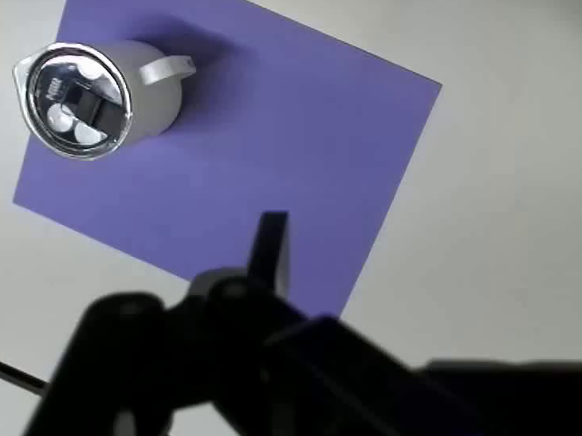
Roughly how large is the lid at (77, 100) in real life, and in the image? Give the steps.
True size ≈ 8.2 cm
Edge pixels: (77, 45), (77, 157)
Apparent size = 157 − 45 = 112 px
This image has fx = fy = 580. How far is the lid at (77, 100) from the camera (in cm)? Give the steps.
Depth = focal length × true size ÷ apparent size = 580 × 8.2 ÷ 112 = 42.5 cm
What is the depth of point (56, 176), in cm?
54.4
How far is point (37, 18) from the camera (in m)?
0.512
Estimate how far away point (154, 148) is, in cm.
52.5
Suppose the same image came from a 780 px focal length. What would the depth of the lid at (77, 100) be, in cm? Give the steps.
Depth = focal length × true size ÷ apparent size = 780 × 8.2 ÷ 112 = 57.1 cm
